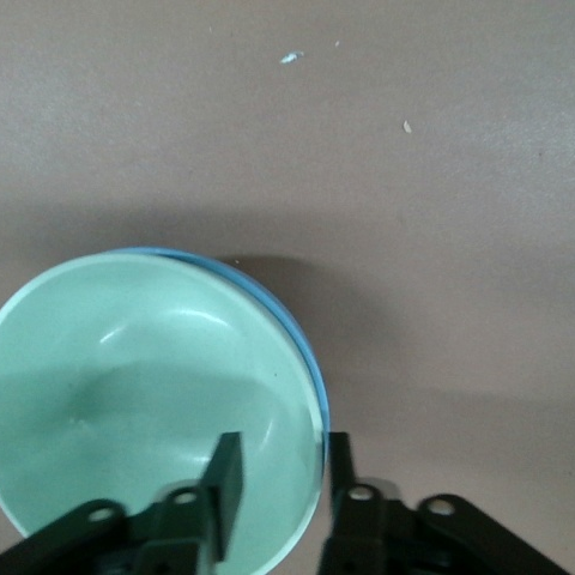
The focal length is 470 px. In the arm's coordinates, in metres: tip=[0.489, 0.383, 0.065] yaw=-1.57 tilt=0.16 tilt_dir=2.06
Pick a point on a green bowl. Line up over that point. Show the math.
Green bowl: pixel (115, 368)
Spot straight below the gripper: (297, 421)
Error right in the picture: about -0.084 m
Error up in the picture: about 0.016 m
Picture right, in the arm's axes = (cos(yaw), sin(yaw)) = (cos(-1.57), sin(-1.57)) = (0.001, -1.000)
Picture up, in the arm's axes = (-sin(yaw), cos(yaw)) = (1.000, 0.001)
Move = error right * picture right + error up * picture up = -0.084 * (0.001, -1.000) + 0.016 * (1.000, 0.001) = (0.016, 0.084) m
New position = tip + move = (0.489, 0.383) + (0.016, 0.084) = (0.505, 0.467) m
Length of the move = sqrt(0.016^2 + 0.084^2) = 0.086 m
Lined up to begin with (within 0.02 m)? 0.086 >= 0.02, so no
